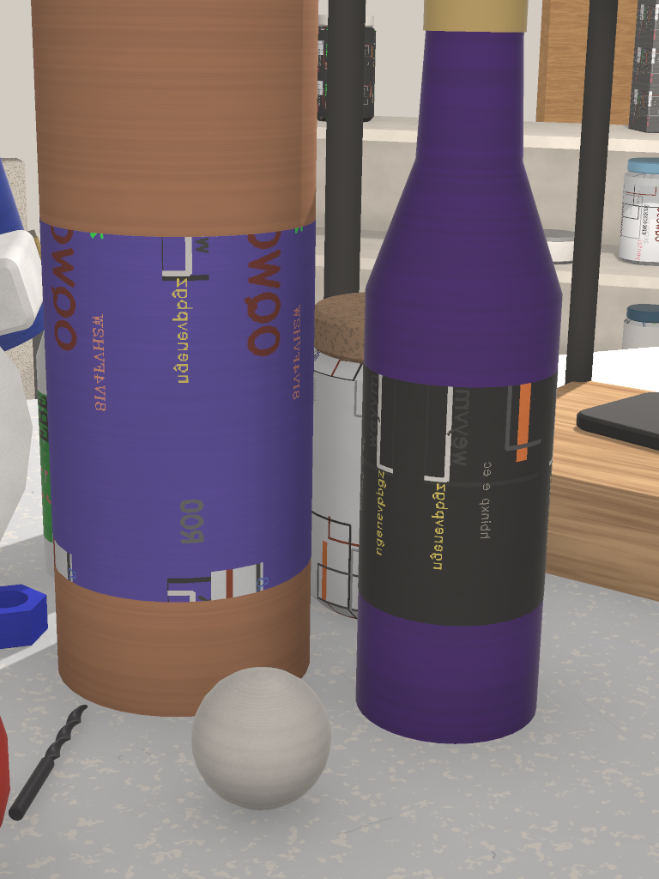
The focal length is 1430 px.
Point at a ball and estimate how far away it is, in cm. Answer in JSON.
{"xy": [261, 738], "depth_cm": 38.8}
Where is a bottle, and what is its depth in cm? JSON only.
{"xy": [459, 404], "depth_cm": 41.6}
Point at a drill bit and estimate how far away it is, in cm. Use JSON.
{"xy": [45, 766], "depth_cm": 42.1}
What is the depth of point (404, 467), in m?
0.427
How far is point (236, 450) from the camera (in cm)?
44.0
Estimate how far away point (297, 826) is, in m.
0.400
